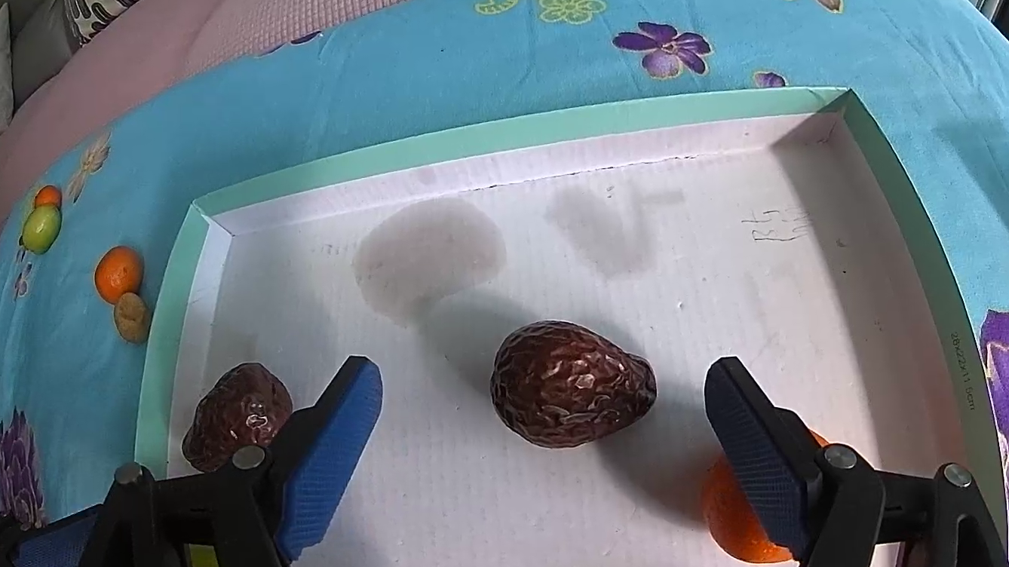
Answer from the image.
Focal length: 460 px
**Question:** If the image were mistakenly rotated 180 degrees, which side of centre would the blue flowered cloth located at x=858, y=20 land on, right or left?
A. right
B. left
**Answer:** B

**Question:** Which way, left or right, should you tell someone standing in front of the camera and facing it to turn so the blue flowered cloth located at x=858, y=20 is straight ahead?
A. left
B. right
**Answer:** A

